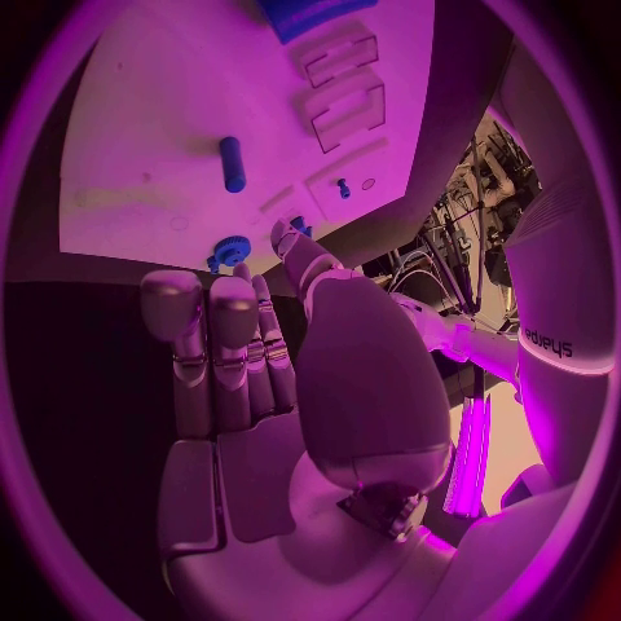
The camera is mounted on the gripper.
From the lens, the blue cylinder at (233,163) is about 4.0in away.
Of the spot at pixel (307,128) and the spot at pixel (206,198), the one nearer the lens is the spot at pixel (307,128).
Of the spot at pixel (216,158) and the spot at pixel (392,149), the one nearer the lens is the spot at pixel (216,158).
